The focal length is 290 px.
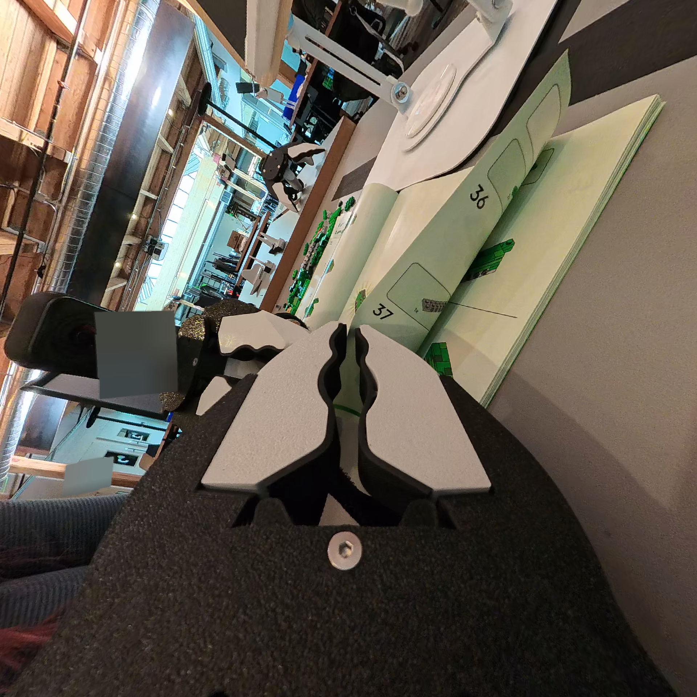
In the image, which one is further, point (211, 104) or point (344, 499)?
point (211, 104)

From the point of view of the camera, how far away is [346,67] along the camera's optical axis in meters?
0.309

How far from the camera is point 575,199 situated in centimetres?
12.0

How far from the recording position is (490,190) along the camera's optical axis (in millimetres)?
127

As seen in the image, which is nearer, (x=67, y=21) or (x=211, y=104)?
(x=67, y=21)

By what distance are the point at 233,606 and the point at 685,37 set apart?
0.218 m

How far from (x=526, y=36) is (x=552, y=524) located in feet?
0.923

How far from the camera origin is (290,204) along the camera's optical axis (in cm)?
69.1

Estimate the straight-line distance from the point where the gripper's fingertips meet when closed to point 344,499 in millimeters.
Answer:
96

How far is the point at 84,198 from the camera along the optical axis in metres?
3.725

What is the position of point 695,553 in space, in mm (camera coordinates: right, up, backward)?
(78, -46, -66)

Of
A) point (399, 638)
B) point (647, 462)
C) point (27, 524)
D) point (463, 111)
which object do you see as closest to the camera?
point (399, 638)

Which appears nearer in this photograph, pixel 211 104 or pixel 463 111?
pixel 463 111

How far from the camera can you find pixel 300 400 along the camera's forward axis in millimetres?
85

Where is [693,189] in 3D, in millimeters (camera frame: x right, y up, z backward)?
(106, 49, -90)

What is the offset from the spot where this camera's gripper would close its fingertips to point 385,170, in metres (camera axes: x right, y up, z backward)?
(0.043, 0.197, -0.195)

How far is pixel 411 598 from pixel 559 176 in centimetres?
16.8

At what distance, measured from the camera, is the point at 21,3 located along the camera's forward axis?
287.5 centimetres

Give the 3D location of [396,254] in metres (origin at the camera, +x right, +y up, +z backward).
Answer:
(0.039, 0.077, -0.240)

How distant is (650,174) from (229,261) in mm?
5197

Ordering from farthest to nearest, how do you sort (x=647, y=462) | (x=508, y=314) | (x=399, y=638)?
(x=508, y=314), (x=647, y=462), (x=399, y=638)

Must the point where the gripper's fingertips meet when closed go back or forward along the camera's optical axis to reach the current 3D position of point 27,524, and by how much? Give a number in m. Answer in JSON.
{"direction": "forward", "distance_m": 0.137}

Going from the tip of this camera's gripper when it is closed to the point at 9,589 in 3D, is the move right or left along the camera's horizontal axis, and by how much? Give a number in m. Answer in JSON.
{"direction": "left", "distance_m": 0.264}

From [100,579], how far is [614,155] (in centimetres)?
19.4

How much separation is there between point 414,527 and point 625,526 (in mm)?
65

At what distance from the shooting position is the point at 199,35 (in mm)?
4859

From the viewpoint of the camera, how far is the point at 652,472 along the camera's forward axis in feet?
0.249
